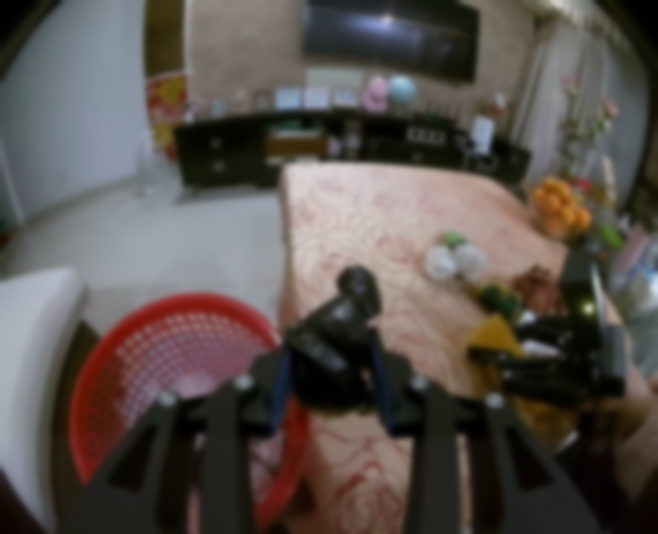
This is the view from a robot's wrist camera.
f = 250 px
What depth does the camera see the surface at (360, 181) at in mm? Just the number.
540

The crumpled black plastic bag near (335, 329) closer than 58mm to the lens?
no

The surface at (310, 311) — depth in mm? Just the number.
274

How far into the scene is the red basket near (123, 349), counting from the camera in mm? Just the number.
178

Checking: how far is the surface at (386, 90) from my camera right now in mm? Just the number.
1087

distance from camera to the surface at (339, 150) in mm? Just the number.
1489

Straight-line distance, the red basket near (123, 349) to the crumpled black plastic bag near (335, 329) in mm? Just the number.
221

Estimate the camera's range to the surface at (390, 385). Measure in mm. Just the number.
77

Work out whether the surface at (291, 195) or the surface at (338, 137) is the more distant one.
surface at (338, 137)

